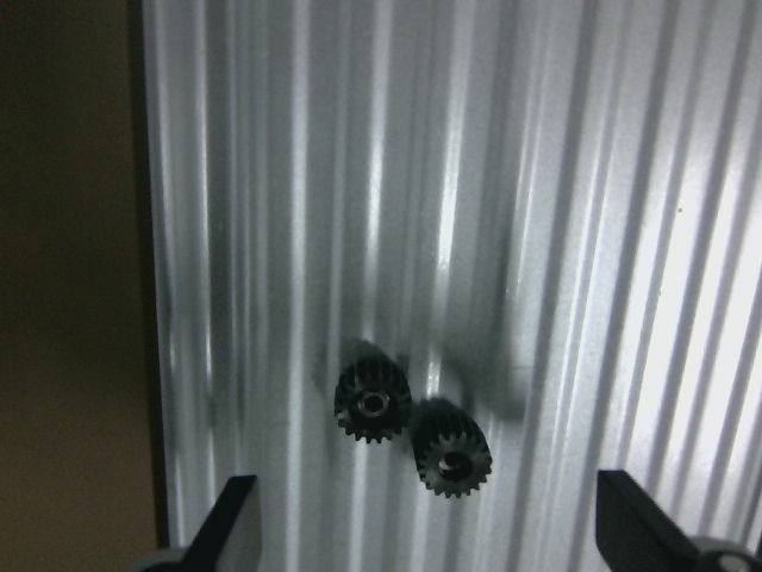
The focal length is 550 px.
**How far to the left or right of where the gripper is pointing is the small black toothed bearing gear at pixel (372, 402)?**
The sideways correction needed to align the end effector with the small black toothed bearing gear at pixel (372, 402) is 1.5cm to the left.

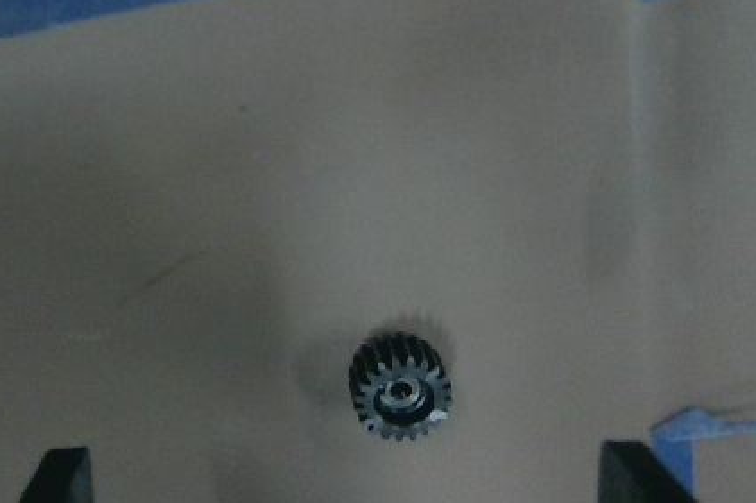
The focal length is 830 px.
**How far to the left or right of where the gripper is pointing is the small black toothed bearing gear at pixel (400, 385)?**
The sideways correction needed to align the end effector with the small black toothed bearing gear at pixel (400, 385) is 1.6cm to the right.

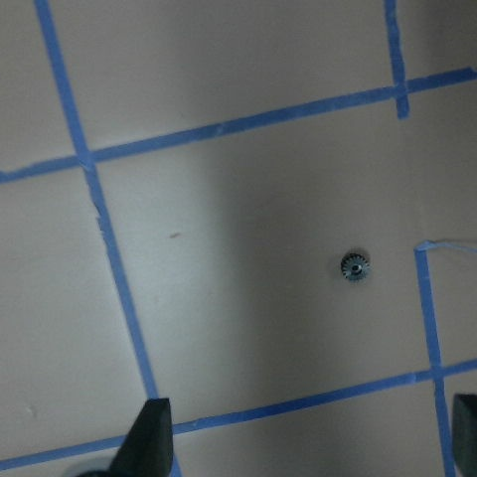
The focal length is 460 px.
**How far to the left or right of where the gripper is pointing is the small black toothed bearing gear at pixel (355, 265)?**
The sideways correction needed to align the end effector with the small black toothed bearing gear at pixel (355, 265) is 5.3cm to the right.

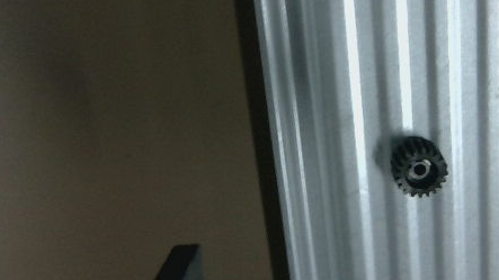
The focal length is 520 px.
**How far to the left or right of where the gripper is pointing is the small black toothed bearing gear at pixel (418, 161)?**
The sideways correction needed to align the end effector with the small black toothed bearing gear at pixel (418, 161) is 2.8cm to the right.

